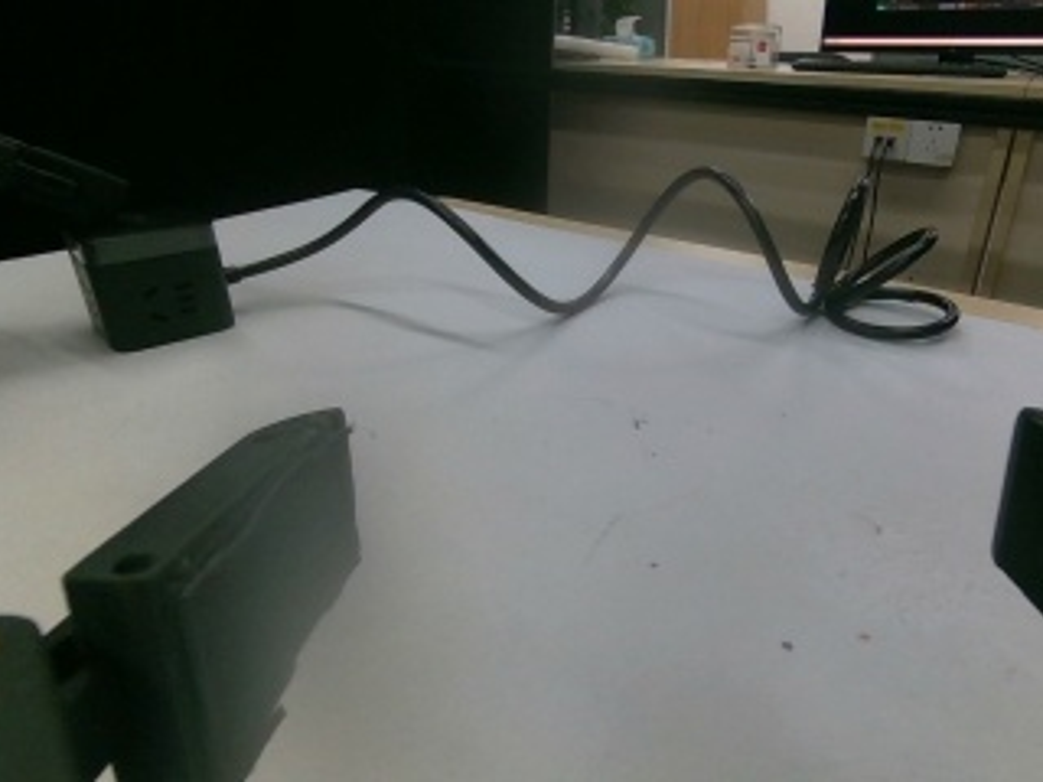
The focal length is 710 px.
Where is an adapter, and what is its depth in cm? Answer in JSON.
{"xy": [148, 268], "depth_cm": 34.1}
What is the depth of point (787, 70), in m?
1.470
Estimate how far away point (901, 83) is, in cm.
131.8
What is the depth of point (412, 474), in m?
0.261
